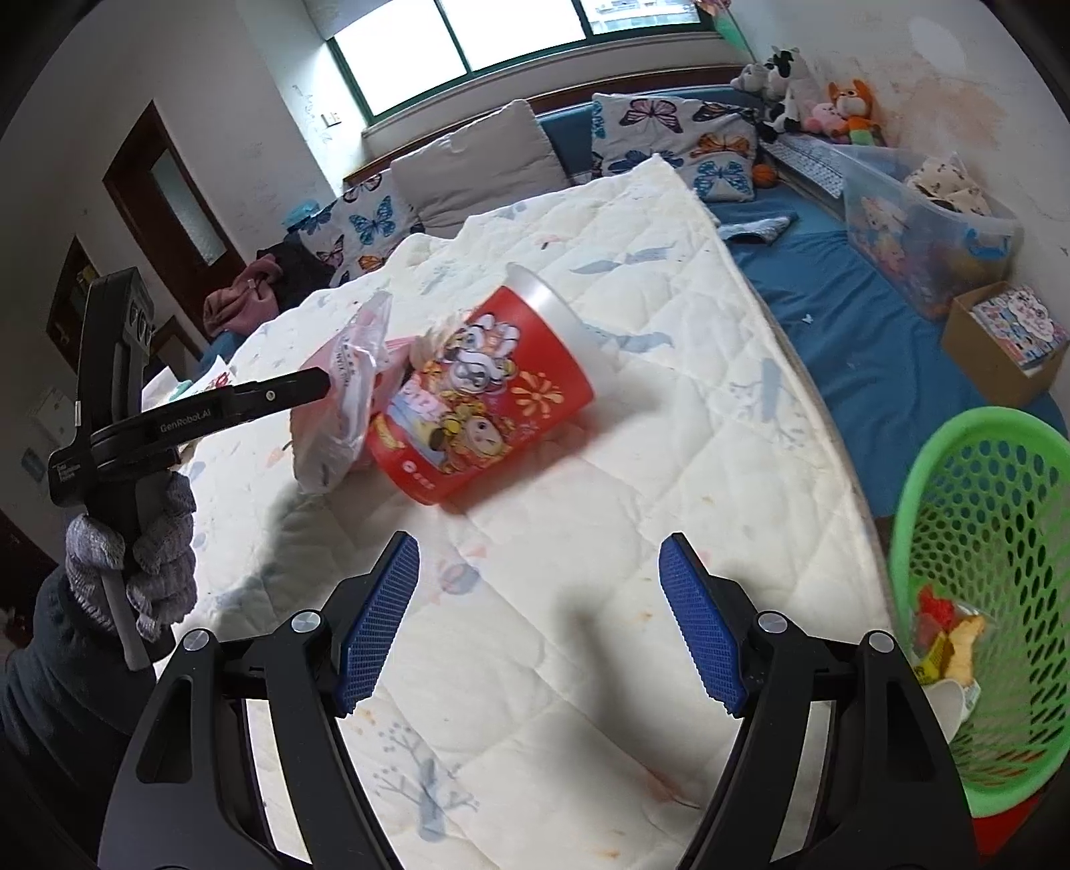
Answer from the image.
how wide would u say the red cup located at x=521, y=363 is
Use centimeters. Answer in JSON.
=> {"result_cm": 6.2}
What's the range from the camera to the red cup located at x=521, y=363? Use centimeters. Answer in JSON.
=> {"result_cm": 18.2}
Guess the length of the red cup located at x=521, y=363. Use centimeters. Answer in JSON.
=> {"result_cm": 11.6}
